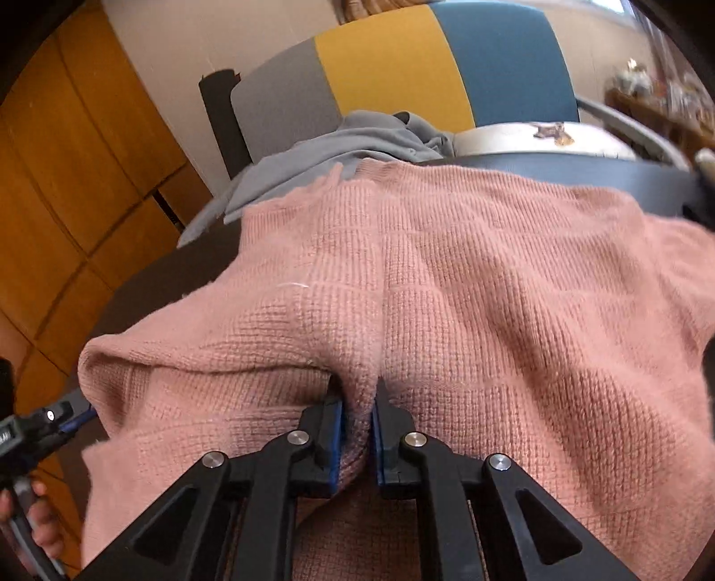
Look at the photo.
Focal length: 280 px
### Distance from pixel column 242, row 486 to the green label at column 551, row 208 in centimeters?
This photo doesn't show any green label.

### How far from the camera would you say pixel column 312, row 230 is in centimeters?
19.6 cm

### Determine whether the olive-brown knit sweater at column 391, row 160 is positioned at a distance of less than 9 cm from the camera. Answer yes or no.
I don't see an olive-brown knit sweater.

